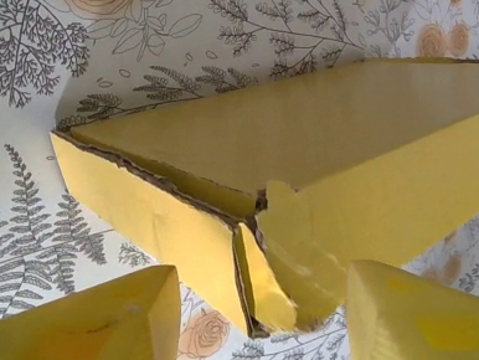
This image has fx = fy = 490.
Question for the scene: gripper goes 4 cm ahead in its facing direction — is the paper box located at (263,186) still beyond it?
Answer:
no
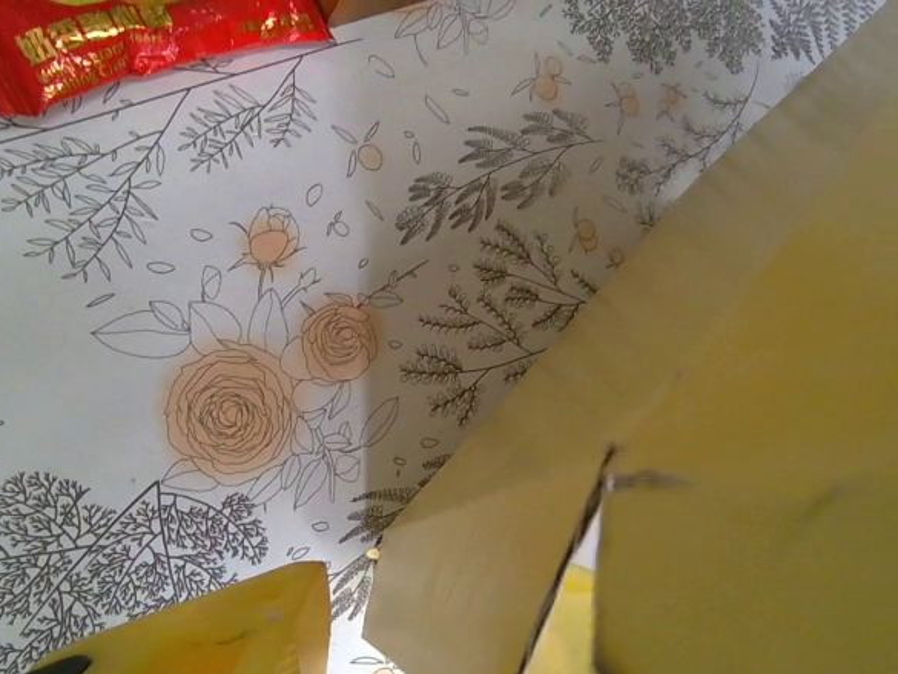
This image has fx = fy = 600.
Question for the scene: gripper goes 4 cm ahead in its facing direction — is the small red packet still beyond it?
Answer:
yes
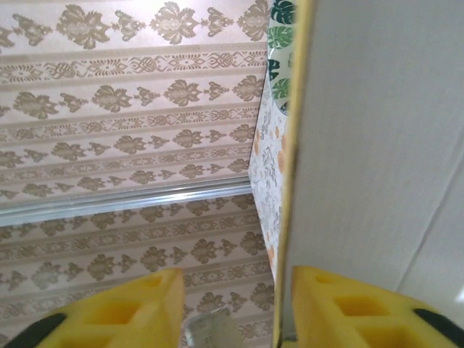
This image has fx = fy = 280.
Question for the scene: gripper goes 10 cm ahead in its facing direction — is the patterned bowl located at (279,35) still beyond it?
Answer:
yes
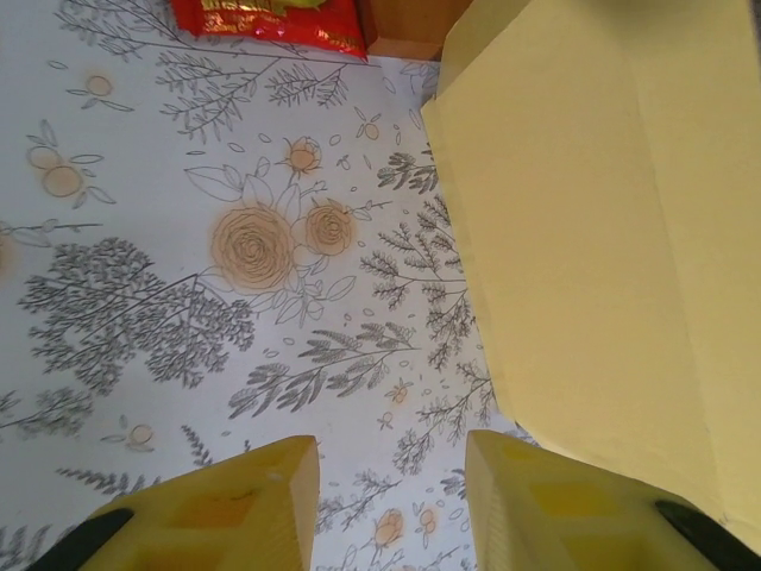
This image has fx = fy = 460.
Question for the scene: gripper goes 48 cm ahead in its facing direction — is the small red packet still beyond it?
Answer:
no
